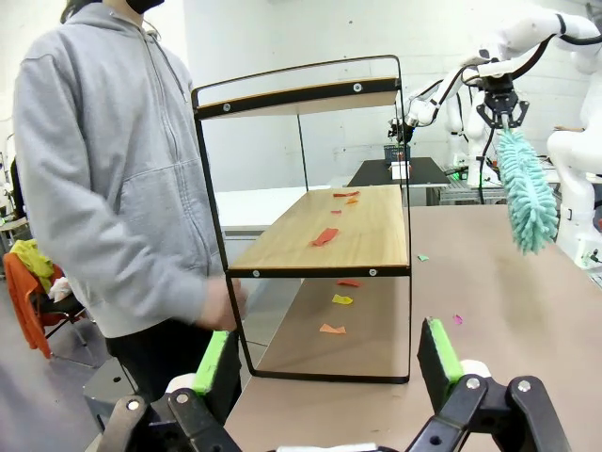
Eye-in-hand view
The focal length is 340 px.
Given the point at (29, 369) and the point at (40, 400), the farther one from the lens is the point at (29, 369).
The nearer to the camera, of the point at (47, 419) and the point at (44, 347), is the point at (47, 419).
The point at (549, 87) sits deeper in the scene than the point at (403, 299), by 2.16 meters.
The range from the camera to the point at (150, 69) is 0.51 meters.
